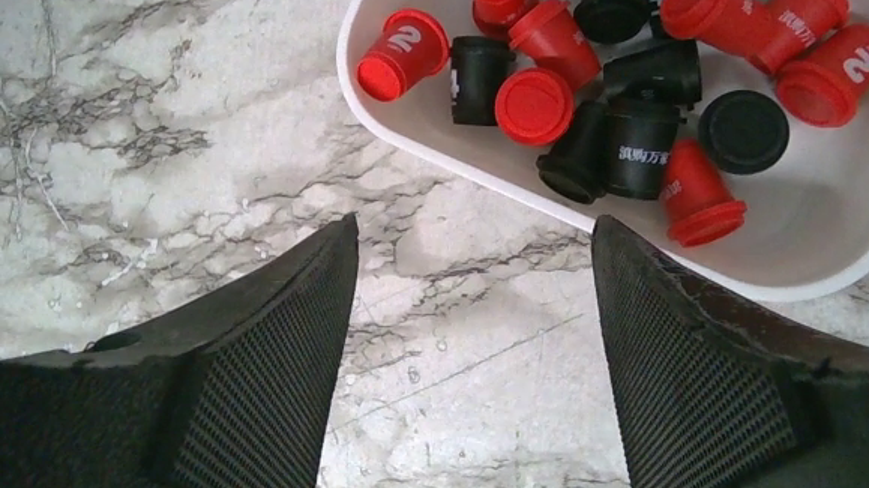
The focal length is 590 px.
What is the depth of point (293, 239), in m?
0.338
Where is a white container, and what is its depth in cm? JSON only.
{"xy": [832, 206], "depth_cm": 25.8}
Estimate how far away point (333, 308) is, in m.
0.123
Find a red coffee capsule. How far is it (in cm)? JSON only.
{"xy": [706, 213], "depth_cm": 25.2}
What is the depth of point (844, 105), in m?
0.250
